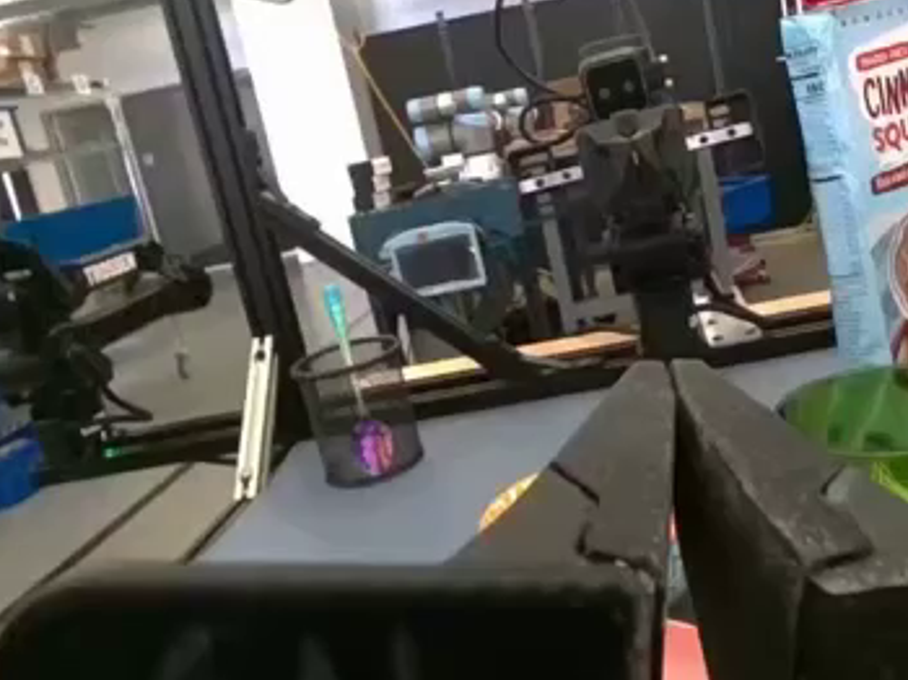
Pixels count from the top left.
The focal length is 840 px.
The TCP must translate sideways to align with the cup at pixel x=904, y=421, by 13.6cm to the right.
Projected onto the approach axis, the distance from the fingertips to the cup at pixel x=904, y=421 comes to 23.5cm.
